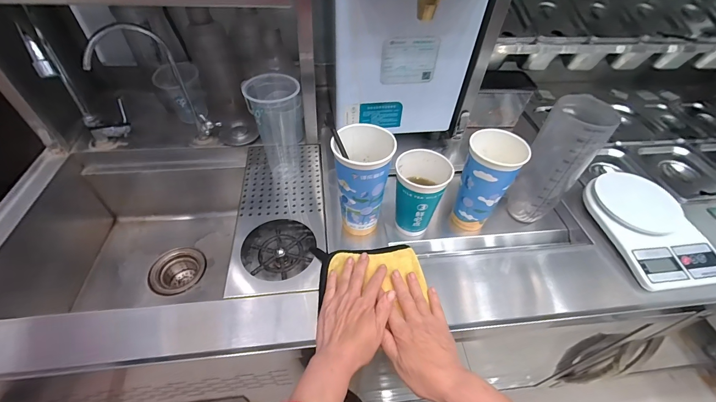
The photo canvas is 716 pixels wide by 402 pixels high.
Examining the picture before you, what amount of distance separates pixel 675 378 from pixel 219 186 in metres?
1.512

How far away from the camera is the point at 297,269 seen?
0.519 m

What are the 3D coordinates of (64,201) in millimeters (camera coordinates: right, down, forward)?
(-551, 2, 596)

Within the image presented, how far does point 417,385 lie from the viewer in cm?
35.0

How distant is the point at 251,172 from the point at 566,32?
0.671 meters

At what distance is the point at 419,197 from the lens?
0.478m

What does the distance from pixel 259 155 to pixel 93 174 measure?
340 mm

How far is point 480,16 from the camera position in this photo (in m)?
0.523

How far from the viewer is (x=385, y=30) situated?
512 millimetres

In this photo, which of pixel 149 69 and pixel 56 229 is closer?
pixel 56 229

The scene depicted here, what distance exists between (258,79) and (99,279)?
0.523 metres

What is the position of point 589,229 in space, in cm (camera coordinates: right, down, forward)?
(41.0, 5.0, 56.2)

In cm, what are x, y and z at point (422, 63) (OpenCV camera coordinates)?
(11.4, -24.3, 56.3)

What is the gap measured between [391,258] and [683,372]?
4.094 feet

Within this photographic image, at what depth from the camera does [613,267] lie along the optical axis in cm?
52.8

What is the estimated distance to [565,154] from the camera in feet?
1.530

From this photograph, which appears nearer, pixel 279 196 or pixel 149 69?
pixel 279 196

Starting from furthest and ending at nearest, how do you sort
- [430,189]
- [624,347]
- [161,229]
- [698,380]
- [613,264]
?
[698,380]
[161,229]
[624,347]
[613,264]
[430,189]

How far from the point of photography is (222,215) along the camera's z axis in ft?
2.510

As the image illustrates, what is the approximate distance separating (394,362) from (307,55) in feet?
1.593

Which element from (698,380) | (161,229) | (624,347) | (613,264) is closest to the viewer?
(613,264)

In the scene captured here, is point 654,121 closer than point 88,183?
No

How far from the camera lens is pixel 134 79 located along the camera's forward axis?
0.790 m
